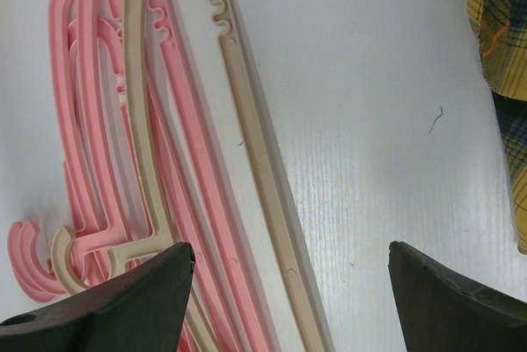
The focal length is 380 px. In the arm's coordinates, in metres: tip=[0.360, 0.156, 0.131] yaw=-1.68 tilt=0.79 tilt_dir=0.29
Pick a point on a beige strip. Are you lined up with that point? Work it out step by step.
Beige strip: pixel (271, 192)
Going straight down, the gripper lands at: (355, 202)
Offset right in the image ≈ -0.063 m
Offset up in the image ≈ 0.004 m
Image right, in the arm's axes = (cos(yaw), sin(yaw)) = (cos(-1.68), sin(-1.68)) = (-0.109, -0.994)
Image up, in the arm's axes = (-sin(yaw), cos(yaw)) = (0.994, -0.109)
Move = offset right * image right + offset up * image up = -0.063 * (-0.109, -0.994) + 0.004 * (0.994, -0.109) = (0.011, 0.062) m
Target = tip + move = (0.360, 0.156) + (0.011, 0.062) = (0.371, 0.218) m
Length of the move = sqrt(0.011^2 + 0.062^2) = 0.063 m
Lined up (within 0.02 m)? 0.063 >= 0.02, so no
